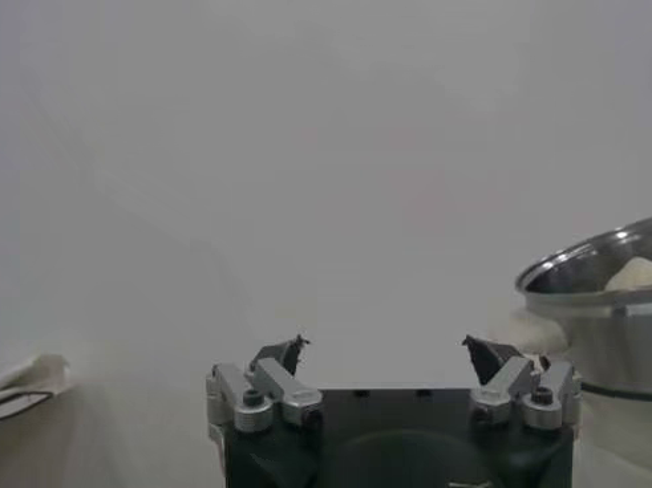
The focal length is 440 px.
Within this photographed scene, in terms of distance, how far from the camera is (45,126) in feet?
2.23

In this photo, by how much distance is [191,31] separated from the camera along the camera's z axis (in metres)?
0.65

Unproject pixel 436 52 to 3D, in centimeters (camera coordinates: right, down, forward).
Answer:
(15.9, -27.4, 61.9)

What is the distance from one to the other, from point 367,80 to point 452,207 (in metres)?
0.22

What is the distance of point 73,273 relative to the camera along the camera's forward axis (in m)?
0.69

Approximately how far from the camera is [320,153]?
647 millimetres

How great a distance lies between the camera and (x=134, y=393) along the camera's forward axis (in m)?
0.70

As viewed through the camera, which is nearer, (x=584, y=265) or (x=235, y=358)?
(x=584, y=265)

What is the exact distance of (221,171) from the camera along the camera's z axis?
661 millimetres

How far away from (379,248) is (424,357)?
0.18 metres

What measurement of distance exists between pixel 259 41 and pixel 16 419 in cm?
66.8

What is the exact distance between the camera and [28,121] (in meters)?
0.68

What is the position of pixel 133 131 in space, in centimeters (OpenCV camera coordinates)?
(-28.1, -16.5, 66.8)

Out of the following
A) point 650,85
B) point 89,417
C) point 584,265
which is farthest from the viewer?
point 89,417

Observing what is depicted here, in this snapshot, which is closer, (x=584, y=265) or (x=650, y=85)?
(x=584, y=265)

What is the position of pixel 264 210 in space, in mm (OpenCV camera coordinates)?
(-89, -50, 660)

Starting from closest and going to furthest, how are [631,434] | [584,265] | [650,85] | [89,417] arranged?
[631,434]
[584,265]
[650,85]
[89,417]

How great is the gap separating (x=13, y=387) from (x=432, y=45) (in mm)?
775

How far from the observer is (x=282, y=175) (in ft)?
2.15

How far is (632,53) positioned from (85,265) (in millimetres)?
866

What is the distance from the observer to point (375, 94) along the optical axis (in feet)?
2.08

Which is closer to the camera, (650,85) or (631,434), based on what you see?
(631,434)

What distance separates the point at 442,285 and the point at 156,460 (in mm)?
528
